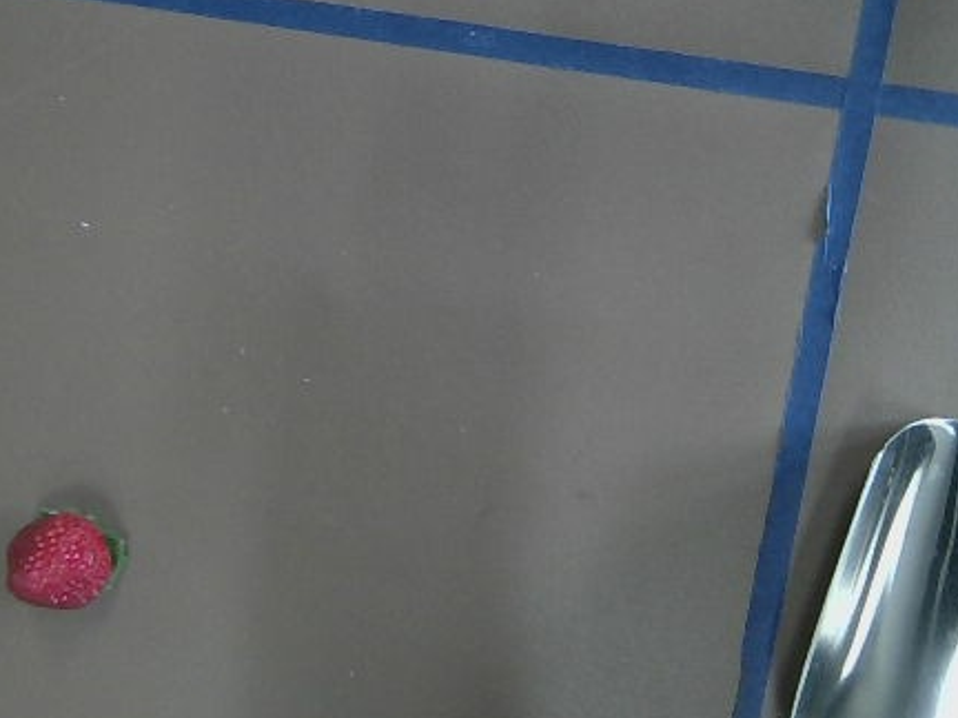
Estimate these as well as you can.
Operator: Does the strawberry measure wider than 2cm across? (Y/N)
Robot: Y
